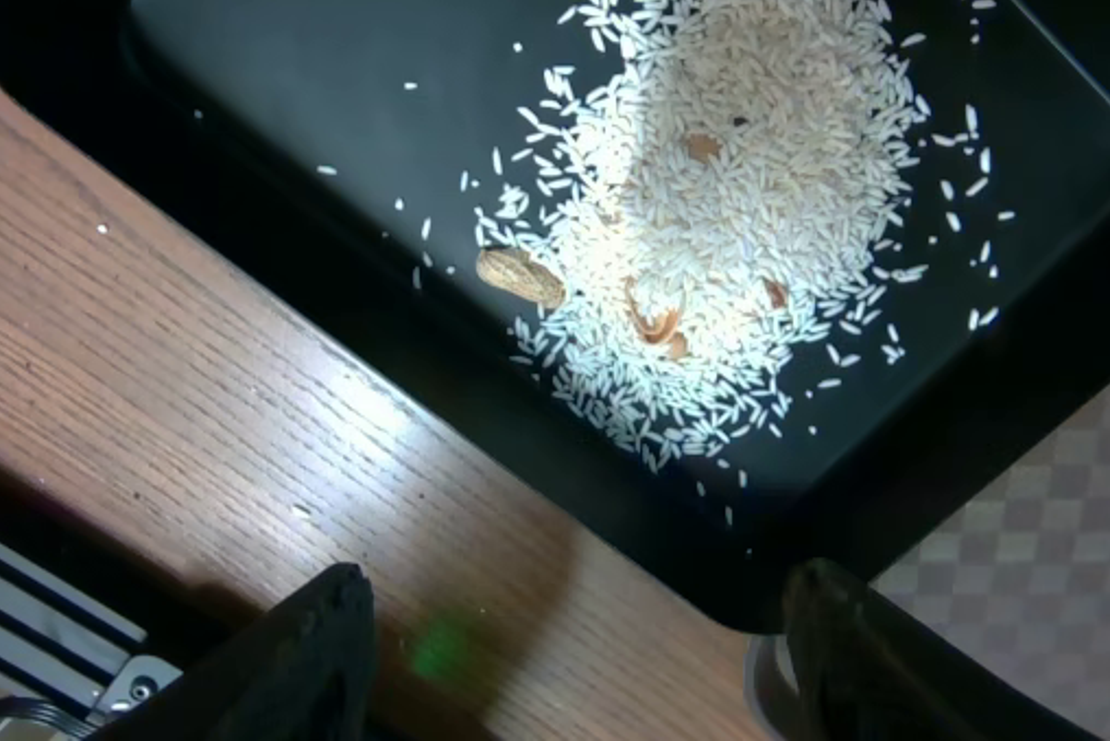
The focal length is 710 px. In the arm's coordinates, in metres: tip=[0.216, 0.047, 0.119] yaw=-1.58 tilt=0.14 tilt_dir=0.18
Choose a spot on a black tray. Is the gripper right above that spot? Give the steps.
Black tray: at (254, 51)
Where the gripper would land: (582, 329)
Gap right in the picture ≈ -0.093 m
Gap up in the picture ≈ 0.079 m
Picture right, in the arm's axes = (cos(yaw), sin(yaw)) = (cos(-1.58), sin(-1.58)) = (-0.009, -1.000)
Picture up, in the arm's axes = (-sin(yaw), cos(yaw)) = (1.000, -0.009)
Move = gap right × picture right + gap up × picture up = -0.093 × (-0.009, -1.000) + 0.079 × (1.000, -0.009) = (0.080, 0.092) m
Target = tip + move = (0.216, 0.047) + (0.080, 0.092) = (0.296, 0.139) m
Distance to move = √(0.080² + 0.092²) = 0.122 m
Lined up (within 0.02 m)? 0.122 ≥ 0.02, so no
